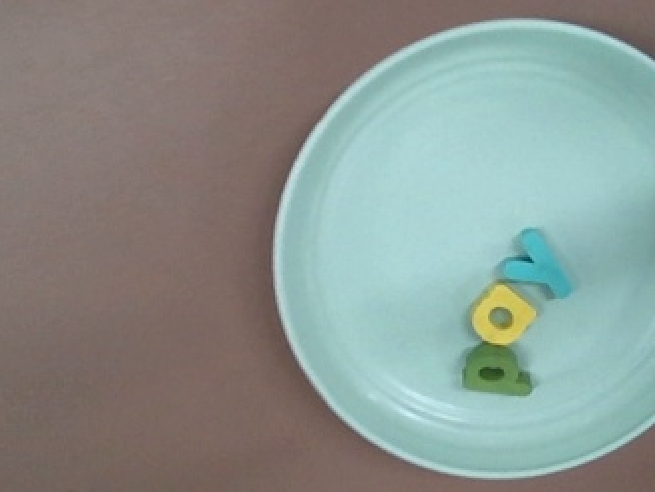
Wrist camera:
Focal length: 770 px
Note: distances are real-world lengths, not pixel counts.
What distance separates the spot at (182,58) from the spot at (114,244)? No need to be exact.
About 86 millimetres.
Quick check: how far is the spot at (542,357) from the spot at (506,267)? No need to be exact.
About 49 millimetres.
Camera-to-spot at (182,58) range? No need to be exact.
About 331 millimetres.
